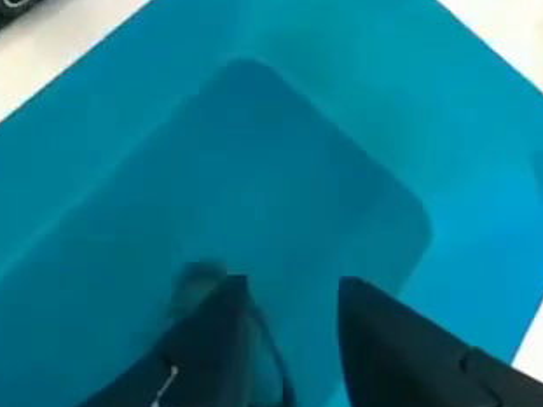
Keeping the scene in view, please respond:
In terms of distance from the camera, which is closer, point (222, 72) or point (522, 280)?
point (522, 280)

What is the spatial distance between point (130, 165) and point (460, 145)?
0.369ft

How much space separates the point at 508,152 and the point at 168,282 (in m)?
0.117

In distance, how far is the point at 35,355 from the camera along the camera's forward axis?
0.165 m

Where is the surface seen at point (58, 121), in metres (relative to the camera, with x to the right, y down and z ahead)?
(-0.052, -0.020, 0.137)

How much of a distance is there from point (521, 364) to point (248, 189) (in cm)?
12.4

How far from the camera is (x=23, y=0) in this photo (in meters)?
0.185

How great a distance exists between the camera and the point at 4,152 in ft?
0.409

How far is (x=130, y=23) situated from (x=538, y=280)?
0.411 feet

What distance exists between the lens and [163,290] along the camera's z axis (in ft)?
0.601

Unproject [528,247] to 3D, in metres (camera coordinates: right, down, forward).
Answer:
(0.078, 0.013, 0.176)

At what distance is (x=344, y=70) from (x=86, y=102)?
0.326 feet

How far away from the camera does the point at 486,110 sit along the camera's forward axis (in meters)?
0.182

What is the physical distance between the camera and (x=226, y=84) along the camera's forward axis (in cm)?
21.4

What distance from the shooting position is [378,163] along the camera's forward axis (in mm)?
224

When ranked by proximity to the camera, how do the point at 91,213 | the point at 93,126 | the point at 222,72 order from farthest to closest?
the point at 222,72 > the point at 91,213 > the point at 93,126

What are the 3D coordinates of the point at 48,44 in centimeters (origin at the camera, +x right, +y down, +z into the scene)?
(-7.9, -5.6, 19.9)

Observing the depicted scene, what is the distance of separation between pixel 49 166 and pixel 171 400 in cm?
10.8

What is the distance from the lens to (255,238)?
0.654ft

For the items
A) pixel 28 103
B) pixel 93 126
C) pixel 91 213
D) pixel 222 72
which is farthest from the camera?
pixel 222 72

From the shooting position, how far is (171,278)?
0.608 feet

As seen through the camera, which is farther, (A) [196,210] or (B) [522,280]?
(A) [196,210]

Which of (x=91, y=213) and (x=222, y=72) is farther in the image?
(x=222, y=72)
